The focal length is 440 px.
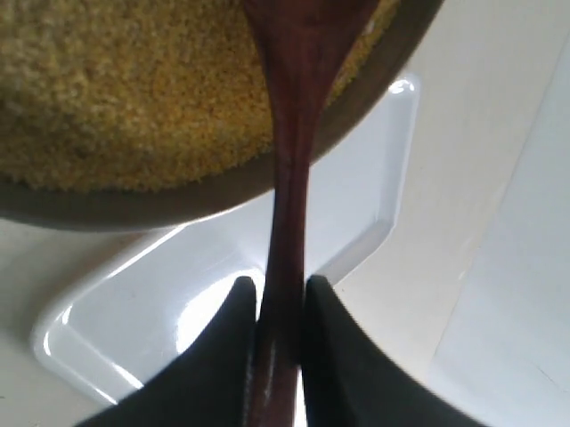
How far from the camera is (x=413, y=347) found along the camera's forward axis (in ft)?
3.00

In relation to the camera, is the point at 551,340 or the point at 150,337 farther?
the point at 551,340

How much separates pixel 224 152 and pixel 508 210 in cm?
66.1

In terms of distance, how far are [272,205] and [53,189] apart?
17.5cm

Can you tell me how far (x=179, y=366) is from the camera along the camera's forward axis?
0.243ft

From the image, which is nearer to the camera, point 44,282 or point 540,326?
point 44,282

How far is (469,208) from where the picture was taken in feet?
1.93

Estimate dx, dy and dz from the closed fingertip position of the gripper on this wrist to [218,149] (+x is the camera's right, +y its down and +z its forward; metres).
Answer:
(-0.018, -0.045, 0.002)

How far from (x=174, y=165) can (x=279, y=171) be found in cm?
3.0

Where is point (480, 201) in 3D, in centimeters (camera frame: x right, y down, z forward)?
(26.7, 0.9, 60.2)

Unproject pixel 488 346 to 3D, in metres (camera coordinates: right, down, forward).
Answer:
(0.425, 0.315, 0.922)

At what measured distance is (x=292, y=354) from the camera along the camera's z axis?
4.05 inches

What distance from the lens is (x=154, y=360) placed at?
0.906 feet

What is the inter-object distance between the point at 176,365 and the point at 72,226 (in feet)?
0.13

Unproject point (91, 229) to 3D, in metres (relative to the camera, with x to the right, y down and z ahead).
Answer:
(-0.042, 0.007, 0.097)

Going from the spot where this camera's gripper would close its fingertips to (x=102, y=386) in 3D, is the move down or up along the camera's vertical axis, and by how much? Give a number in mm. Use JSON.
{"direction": "down", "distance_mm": 78}

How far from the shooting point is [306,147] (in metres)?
0.10

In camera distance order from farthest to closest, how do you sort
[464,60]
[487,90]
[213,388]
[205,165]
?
[487,90] → [464,60] → [205,165] → [213,388]

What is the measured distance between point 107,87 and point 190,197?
0.04 metres

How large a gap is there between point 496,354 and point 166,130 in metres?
0.99

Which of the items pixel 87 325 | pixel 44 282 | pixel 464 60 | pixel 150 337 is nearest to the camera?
pixel 44 282

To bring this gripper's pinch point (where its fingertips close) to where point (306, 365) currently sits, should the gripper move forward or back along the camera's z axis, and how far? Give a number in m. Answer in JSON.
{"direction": "back", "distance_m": 0.018}

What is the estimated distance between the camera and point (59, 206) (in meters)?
0.10

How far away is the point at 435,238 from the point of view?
559 mm

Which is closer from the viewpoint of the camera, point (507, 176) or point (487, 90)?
point (487, 90)

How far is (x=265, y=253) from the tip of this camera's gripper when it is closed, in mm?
175

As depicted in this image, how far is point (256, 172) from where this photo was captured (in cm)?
13.1
